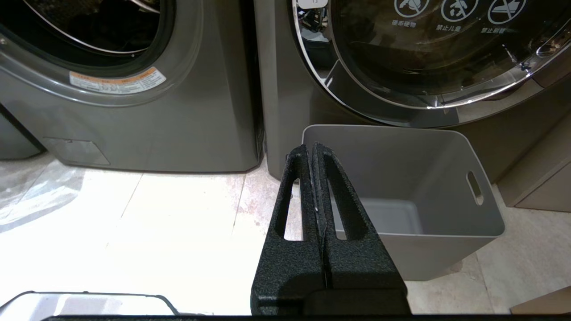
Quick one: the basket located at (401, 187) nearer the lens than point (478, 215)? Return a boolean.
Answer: False
